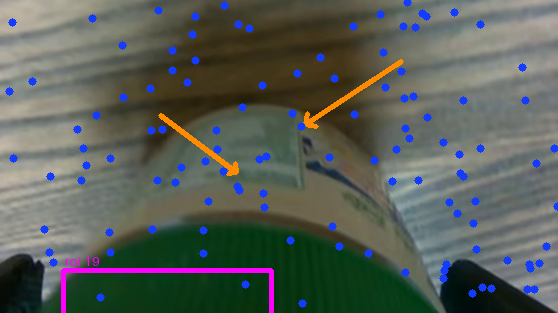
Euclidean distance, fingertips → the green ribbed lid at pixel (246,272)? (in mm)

~36 millimetres

